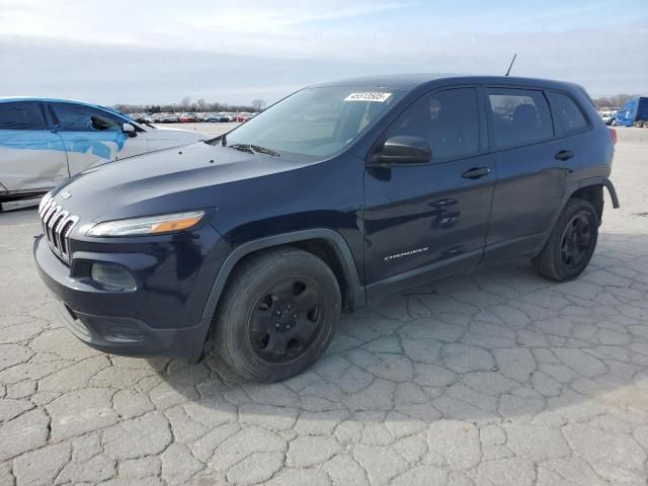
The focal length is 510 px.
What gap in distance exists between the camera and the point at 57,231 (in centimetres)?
269

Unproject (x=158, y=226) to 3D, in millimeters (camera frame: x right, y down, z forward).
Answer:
(-777, -78, 2406)

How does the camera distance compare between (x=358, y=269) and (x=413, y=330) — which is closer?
(x=358, y=269)

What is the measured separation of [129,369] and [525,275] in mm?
3515

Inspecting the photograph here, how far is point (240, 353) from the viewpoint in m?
2.72

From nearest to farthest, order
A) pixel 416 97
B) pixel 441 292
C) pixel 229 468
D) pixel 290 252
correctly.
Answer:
pixel 229 468
pixel 290 252
pixel 416 97
pixel 441 292

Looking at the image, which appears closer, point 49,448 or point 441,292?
point 49,448

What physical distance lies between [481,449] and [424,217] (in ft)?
4.62

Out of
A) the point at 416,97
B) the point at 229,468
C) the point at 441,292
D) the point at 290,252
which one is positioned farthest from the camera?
the point at 441,292

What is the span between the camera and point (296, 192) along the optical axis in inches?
107

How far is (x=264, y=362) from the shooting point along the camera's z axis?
282 cm

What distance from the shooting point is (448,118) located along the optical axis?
3502mm

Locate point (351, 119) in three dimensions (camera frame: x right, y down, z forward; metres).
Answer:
(0.18, -0.80, 3.34)

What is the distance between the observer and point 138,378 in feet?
9.67

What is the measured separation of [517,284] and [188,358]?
3098mm

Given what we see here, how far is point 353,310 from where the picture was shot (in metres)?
3.19

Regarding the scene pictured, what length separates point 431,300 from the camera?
13.6 ft

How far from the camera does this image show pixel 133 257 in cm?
238

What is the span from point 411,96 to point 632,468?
2338 mm

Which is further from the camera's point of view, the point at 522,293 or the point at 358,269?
the point at 522,293

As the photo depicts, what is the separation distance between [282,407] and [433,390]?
33.4 inches

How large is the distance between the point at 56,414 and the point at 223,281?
110 centimetres

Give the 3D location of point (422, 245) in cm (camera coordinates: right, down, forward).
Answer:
(63, 2, 329)
